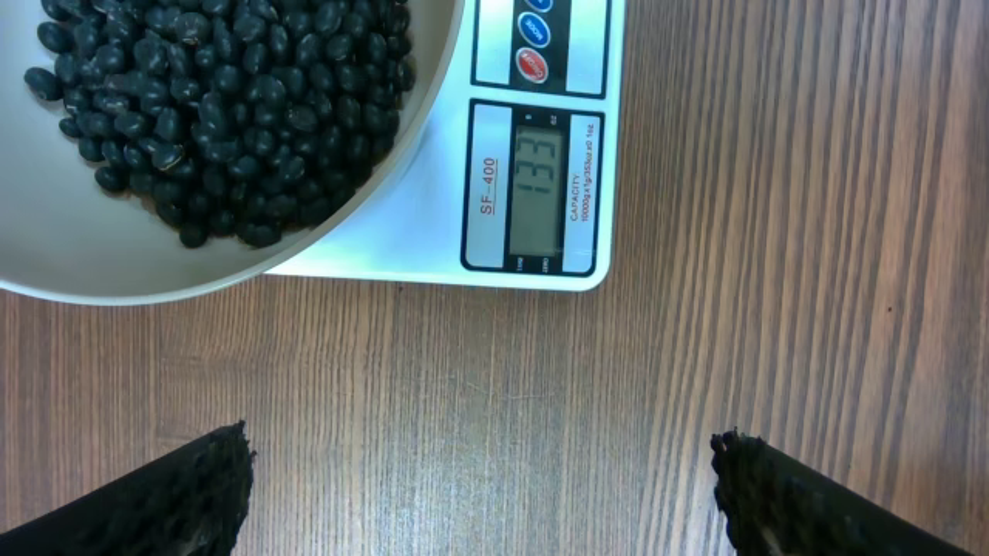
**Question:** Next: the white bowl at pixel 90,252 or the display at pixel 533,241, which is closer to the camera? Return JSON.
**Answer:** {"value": "white bowl"}

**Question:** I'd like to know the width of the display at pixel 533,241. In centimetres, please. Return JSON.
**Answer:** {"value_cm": 1.9}

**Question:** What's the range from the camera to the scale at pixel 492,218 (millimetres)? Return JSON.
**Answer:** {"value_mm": 199}

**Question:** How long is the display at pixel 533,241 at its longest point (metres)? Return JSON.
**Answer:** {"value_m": 0.051}

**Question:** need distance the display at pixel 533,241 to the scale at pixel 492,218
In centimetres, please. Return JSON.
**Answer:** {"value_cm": 1.9}

